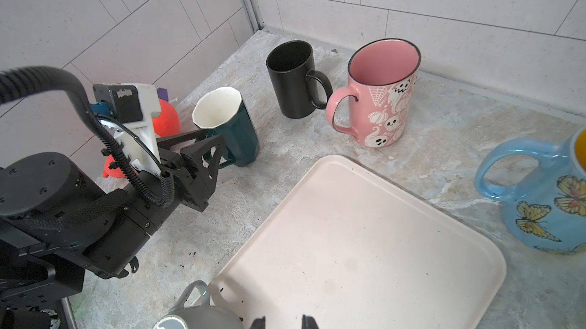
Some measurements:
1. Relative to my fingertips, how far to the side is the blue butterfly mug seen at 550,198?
The left/right displacement of the blue butterfly mug seen at 550,198 relative to the tool tip is 254mm right.
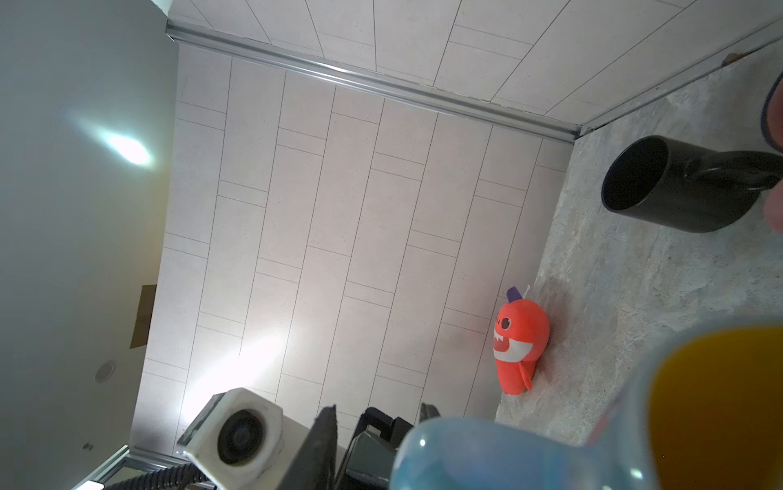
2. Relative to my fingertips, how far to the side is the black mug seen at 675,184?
The left/right displacement of the black mug seen at 675,184 relative to the tool tip is 299mm right.
